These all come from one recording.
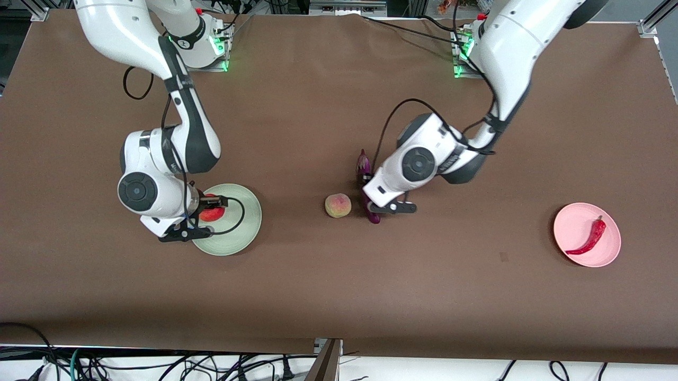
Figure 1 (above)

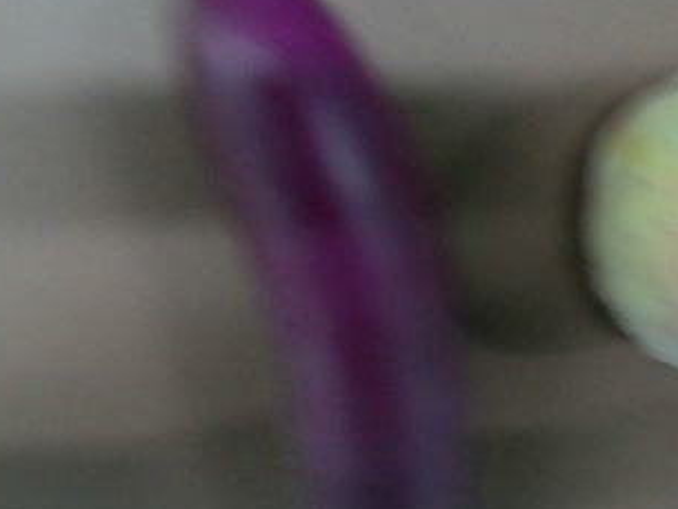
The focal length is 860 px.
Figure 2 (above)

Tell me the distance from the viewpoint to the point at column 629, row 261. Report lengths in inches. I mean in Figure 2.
7.2 inches
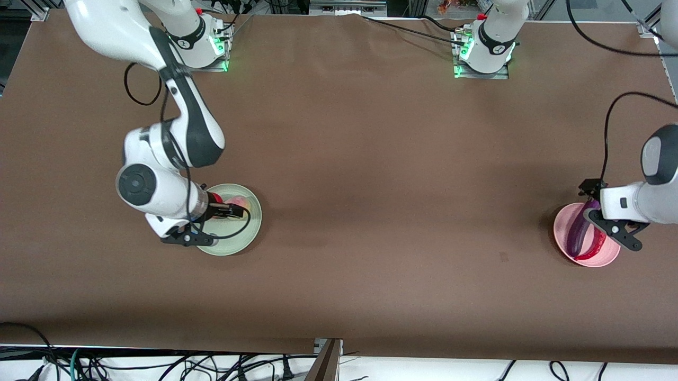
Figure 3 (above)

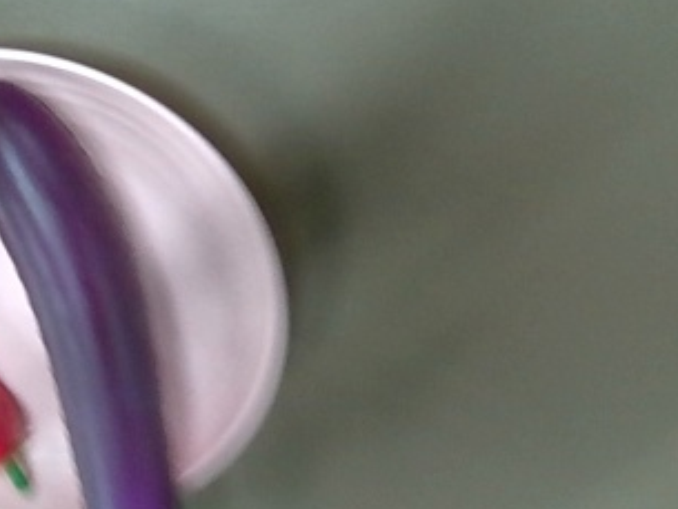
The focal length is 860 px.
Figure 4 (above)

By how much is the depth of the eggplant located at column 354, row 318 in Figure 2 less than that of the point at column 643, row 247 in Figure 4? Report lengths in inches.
7.2 inches
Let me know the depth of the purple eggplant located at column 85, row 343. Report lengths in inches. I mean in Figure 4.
12.3 inches
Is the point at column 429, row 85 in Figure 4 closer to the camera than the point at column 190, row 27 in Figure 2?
no
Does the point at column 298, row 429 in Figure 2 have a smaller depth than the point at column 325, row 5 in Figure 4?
yes
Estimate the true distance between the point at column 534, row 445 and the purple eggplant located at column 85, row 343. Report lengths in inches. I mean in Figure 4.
8.0 inches
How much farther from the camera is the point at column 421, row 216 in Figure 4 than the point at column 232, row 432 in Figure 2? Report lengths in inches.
5.2 inches
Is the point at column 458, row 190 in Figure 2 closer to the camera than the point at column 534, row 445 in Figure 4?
yes
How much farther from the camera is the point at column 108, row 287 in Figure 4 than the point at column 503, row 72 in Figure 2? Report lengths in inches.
4.4 inches
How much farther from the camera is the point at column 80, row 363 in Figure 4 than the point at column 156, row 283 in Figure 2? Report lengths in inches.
4.4 inches
